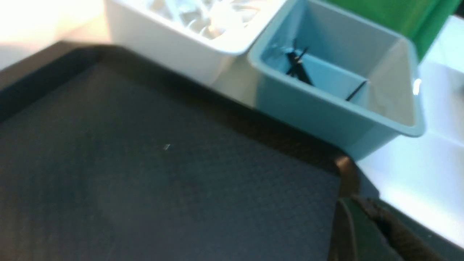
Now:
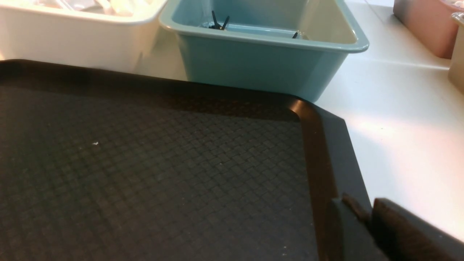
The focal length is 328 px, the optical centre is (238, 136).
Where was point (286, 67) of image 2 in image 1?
[343, 127]
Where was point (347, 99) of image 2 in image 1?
[390, 167]
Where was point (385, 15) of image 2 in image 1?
[458, 83]
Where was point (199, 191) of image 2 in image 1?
[237, 218]
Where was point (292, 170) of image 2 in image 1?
[319, 223]
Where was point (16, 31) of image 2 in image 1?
[127, 26]
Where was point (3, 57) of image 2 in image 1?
[110, 39]
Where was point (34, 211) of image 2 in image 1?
[110, 193]
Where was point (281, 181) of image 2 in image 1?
[306, 231]
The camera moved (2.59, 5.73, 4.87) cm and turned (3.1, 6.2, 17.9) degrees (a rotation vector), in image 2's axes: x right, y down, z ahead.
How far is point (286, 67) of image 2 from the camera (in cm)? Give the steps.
Same point in image 1: (343, 127)
Lens distortion: small
With the camera's turn undone = (343, 127) rotated by (-3.1, -6.2, -17.9) degrees = (301, 119)
Disparity in y = 119 − 67 = 52 px
Pixels from centre = 119 − 136 = -17 px
Depth = (focal length × move down − pixels from centre × move ahead) ÷ disparity = (328 × 5.73 − (-17) × 4.87) ÷ 52 = (1879.44 − (-82.79)) ÷ 52 = 1962.23 ÷ 52 = 37.7 cm
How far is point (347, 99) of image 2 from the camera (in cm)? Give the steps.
Same point in image 1: (390, 167)
Lens distortion: small
With the camera's turn undone = (390, 167) rotated by (-3.1, -6.2, -17.9) degrees = (354, 142)
Disparity in y = 142 − 99 = 43 px
Pixels from centre = 142 − 136 = 6 px
Depth = (focal length × move down − pixels from centre × move ahead) ÷ disparity = (328 × 5.73 − 6 × 4.87) ÷ 43 = (1879.44 − 29.22) ÷ 43 = 1850.22 ÷ 43 = 43.0 cm
